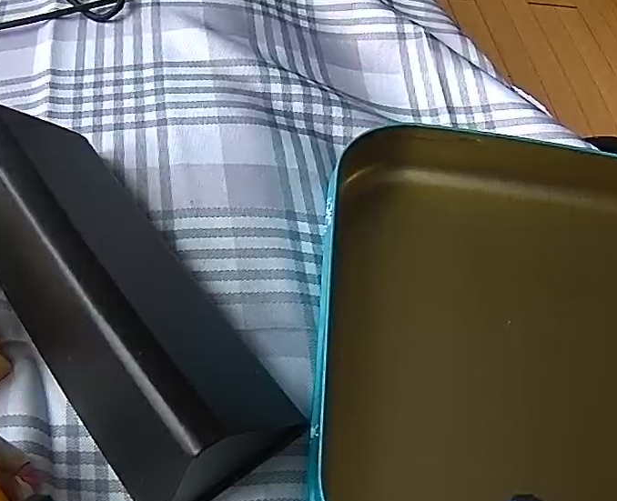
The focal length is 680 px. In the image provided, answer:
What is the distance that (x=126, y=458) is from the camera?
0.210m

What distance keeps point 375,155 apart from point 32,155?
0.506ft

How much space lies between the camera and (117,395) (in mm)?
198

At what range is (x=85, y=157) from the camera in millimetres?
273

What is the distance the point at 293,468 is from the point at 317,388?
0.032 m

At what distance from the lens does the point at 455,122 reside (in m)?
0.384

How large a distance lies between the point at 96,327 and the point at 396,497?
12.8 cm

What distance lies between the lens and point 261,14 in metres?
0.384

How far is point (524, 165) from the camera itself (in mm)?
322

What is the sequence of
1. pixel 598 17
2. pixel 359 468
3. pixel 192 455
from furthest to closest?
pixel 598 17 → pixel 359 468 → pixel 192 455

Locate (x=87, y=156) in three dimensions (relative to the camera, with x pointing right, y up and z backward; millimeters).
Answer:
(-92, 41, -275)

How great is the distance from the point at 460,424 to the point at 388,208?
0.106 m

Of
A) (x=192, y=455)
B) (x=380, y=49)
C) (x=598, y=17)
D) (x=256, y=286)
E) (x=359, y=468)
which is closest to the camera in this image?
(x=192, y=455)

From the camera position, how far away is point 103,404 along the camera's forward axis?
210mm

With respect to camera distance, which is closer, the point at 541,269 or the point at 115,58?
the point at 541,269

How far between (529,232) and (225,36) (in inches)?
7.44

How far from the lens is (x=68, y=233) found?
0.689 ft

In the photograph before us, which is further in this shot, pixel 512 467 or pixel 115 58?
pixel 115 58

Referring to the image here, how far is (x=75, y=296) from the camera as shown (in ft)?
0.659

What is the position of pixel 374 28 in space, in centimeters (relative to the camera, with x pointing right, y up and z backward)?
(4.1, 13.8, -40.5)

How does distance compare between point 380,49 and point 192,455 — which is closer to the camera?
point 192,455

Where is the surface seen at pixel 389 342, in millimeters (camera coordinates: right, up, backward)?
(33, -37, -278)

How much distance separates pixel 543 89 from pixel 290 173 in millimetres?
726
